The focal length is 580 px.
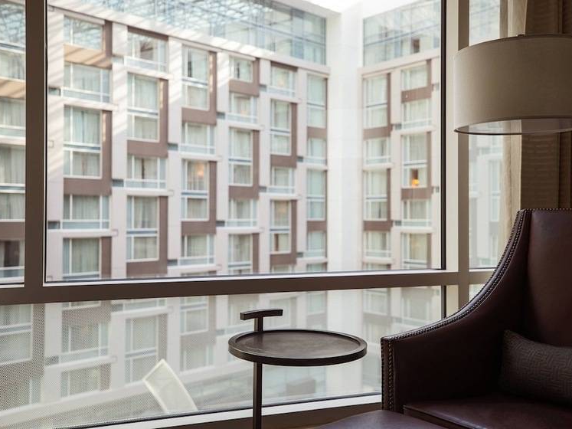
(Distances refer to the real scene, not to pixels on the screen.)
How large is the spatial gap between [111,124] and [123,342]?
0.95 m

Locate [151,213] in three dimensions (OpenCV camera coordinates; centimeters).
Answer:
(-59, -1, 260)

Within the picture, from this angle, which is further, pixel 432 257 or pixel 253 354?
pixel 432 257

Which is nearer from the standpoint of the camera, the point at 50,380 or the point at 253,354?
the point at 253,354

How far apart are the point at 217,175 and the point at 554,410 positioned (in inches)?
65.7

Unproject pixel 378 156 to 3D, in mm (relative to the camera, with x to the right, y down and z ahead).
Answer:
(477, -298, 2986)

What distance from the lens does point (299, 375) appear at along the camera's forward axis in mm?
2886

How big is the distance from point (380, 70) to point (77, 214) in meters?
1.64

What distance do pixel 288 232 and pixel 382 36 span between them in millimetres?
1127

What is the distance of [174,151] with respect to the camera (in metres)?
2.63

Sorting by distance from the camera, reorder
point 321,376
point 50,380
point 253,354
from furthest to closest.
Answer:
point 321,376 → point 50,380 → point 253,354

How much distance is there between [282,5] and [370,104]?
66cm

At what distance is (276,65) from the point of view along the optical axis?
2800mm

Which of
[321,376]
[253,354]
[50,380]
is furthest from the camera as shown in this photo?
[321,376]

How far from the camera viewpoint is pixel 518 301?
2235mm

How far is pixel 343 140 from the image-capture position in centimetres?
295

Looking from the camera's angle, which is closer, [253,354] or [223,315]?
[253,354]

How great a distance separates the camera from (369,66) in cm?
298

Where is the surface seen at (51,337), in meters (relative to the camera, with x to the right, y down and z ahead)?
(-0.98, 0.51, 2.45)

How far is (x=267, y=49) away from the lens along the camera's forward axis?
2.78m

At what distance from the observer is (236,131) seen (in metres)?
2.73

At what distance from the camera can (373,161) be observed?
2982 millimetres

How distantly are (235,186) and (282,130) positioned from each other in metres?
0.36
